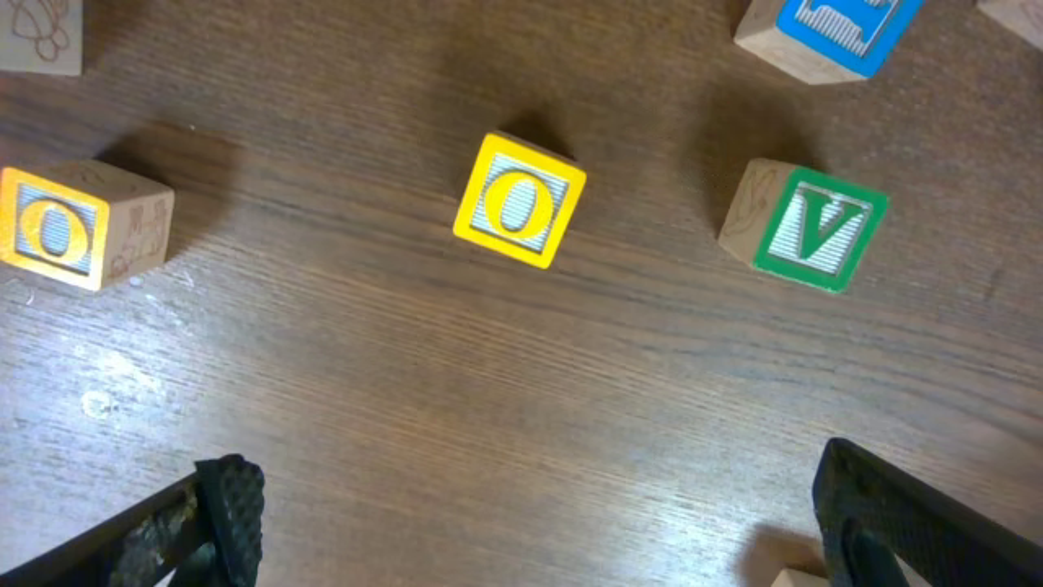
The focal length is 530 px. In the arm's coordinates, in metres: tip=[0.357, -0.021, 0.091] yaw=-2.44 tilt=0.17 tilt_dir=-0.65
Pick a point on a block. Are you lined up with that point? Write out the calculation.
Block: pixel (85, 212)
Going straight down, the gripper lands at: (529, 307)
Error right in the picture ≈ -0.130 m
Error up in the picture ≈ 0.037 m
Picture right, in the arm's axes = (cos(yaw), sin(yaw)) = (cos(-2.44), sin(-2.44)) = (-0.764, -0.645)
Picture up, in the arm's axes = (-sin(yaw), cos(yaw)) = (0.645, -0.764)
Move = error right × picture right + error up × picture up = -0.130 × (-0.764, -0.645) + 0.037 × (0.645, -0.764) = (0.123, 0.056) m
Goal = tip + move = (0.357, -0.021) + (0.123, 0.056) = (0.480, 0.035) m
Distance to move = √(0.123² + 0.056²) = 0.135 m
Lined up (within 0.02 m)? 0.135 ≥ 0.02, so no
